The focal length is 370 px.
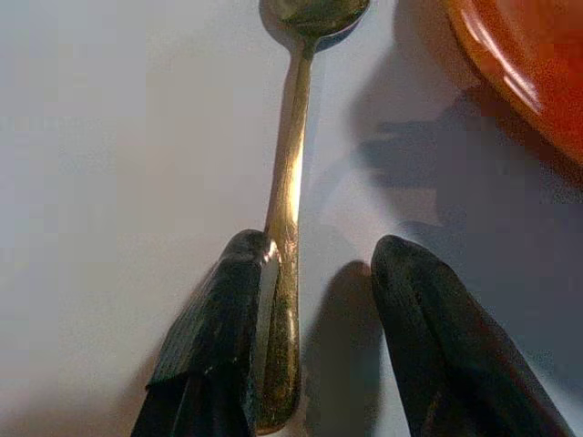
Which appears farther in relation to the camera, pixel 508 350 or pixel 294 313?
pixel 294 313

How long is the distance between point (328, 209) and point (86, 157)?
81 millimetres

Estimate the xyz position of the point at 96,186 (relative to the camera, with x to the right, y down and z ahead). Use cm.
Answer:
(-6.4, -1.0, 11.8)

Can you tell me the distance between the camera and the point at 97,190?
117 mm

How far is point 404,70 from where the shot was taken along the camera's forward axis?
0.129m

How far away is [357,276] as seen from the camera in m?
0.106

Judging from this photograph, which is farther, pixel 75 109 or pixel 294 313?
pixel 75 109

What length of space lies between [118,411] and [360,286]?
0.236 feet

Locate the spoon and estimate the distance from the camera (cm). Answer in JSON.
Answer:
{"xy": [290, 197], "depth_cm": 11.1}

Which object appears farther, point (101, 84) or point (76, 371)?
point (101, 84)

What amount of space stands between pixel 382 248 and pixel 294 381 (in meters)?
0.042

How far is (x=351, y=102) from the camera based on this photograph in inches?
4.94

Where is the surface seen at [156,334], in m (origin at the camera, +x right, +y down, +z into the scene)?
(-0.038, 0.032, 0.102)

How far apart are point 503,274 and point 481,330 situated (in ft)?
0.169

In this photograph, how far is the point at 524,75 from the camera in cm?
11.4

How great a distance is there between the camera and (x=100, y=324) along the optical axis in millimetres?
103

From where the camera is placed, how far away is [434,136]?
121mm

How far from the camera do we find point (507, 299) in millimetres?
103
